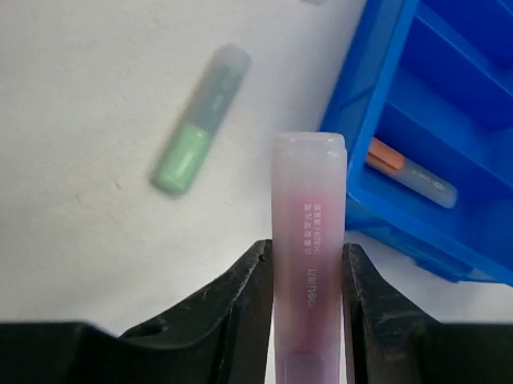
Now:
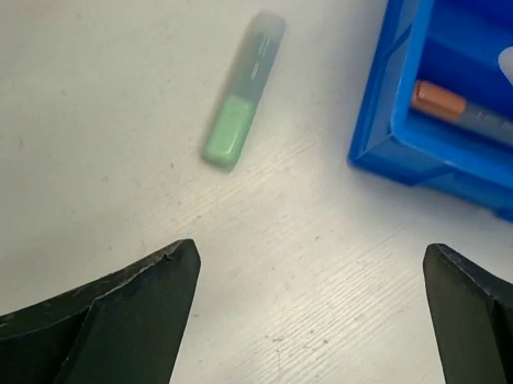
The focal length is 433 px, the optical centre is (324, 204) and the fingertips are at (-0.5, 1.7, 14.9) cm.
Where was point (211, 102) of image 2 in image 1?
[167, 126]
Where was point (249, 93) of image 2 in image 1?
[207, 124]
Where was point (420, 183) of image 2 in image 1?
[357, 229]
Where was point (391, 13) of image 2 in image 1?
[349, 68]
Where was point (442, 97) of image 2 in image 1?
[385, 153]
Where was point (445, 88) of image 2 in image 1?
[389, 146]
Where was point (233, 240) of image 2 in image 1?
[173, 269]
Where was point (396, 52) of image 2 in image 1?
[351, 106]
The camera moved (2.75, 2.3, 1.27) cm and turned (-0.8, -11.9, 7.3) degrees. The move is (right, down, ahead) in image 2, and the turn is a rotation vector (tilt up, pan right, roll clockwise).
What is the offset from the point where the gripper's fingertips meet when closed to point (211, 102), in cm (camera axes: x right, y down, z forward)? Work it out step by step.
Match in image 1: (167, 126)
Lens distortion: small
With the camera's turn undone = (167, 126) rotated by (0.8, 11.9, -7.3) degrees = (254, 138)
Disparity in x = 254 - 211 = 43 px
Pixels from centre = 254 - 324 = -70 px
Depth = (focal length * move right - pixels from centre * move ahead) / disparity = (433 * 2.75 - (-70) * 1.27) / 43 = (1190.75 - (-88.9)) / 43 = 1279.65 / 43 = 29.8 cm
Right of the camera = (x - centre x) * depth / focal length = (211 - 324) * 29.8 / 433 = -7.8 cm
Down from the camera = (y - centre y) * depth / focal length = (102 - 204) * 29.8 / 433 = -7.0 cm
From the fingertips = (right, down, depth) - fingertips = (-7.8, -7.0, 29.8) - (-0.5, 1.7, 14.9) = (-7.3, -8.7, 14.9) cm
Would the fingertips close on that exact spot? no
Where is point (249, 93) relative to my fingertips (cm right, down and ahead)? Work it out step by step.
Match in image 1: (207, 124)
Lens distortion: small
With the camera's turn undone = (207, 124) rotated by (0.8, 11.9, -7.3) degrees = (290, 130)
Disparity in x = 290 - 249 = 41 px
Pixels from centre = 290 - 324 = -34 px
Depth = (focal length * move right - pixels from centre * move ahead) / disparity = (433 * 2.75 - (-34) * 1.27) / 41 = (1190.75 - (-43.18)) / 41 = 1233.93 / 41 = 30.1 cm
Right of the camera = (x - centre x) * depth / focal length = (249 - 324) * 30.1 / 433 = -5.2 cm
Down from the camera = (y - centre y) * depth / focal length = (93 - 204) * 30.1 / 433 = -7.7 cm
From the fingertips = (right, down, depth) - fingertips = (-5.2, -7.7, 30.1) - (-0.5, 1.7, 14.9) = (-4.7, -9.4, 15.2) cm
Would the fingertips close on that exact spot? no
